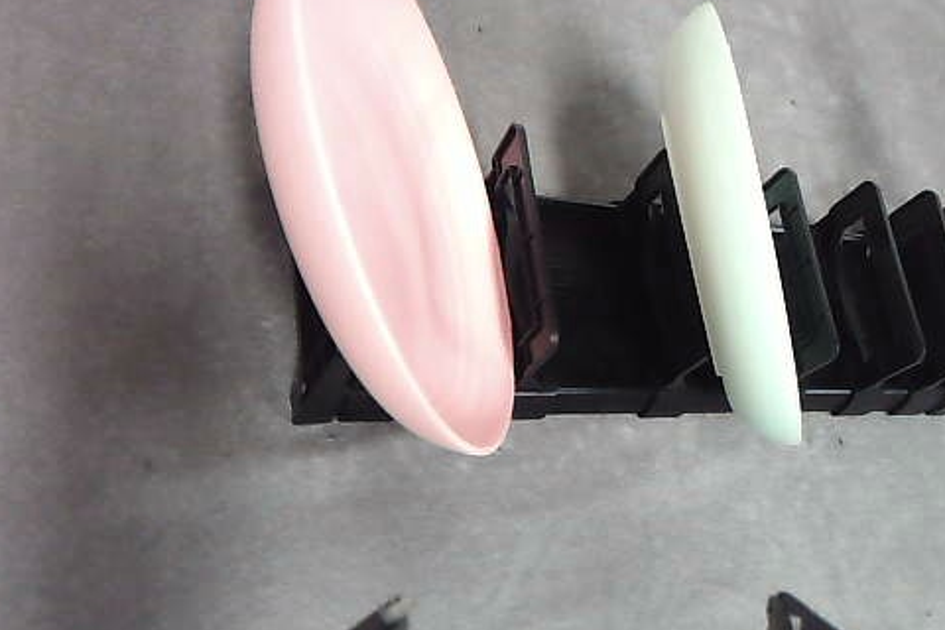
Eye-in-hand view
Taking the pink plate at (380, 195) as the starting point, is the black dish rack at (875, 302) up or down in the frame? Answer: Down.
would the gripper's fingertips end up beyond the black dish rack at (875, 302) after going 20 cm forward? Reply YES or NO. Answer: NO.
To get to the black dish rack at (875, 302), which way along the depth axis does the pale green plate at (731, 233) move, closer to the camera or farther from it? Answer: Farther.
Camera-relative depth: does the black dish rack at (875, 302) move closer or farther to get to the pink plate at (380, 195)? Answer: Closer.
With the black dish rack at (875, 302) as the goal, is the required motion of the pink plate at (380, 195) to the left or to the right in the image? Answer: Right.
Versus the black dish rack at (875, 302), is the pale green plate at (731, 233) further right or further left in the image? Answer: Left.
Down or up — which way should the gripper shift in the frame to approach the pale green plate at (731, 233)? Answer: Up.
